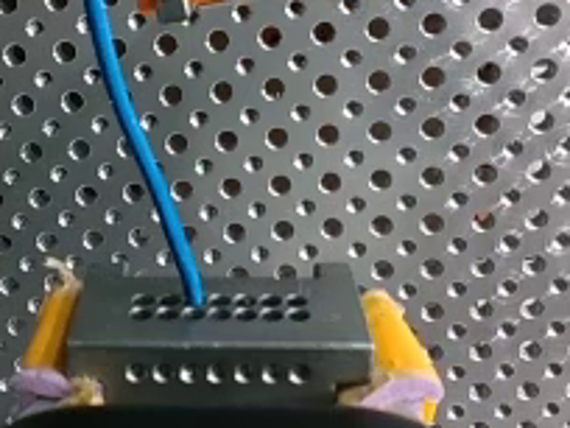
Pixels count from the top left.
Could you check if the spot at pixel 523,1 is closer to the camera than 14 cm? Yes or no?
no

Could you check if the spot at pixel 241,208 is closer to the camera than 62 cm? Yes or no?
yes

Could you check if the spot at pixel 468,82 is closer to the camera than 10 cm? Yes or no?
no

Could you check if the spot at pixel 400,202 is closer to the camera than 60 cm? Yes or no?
yes

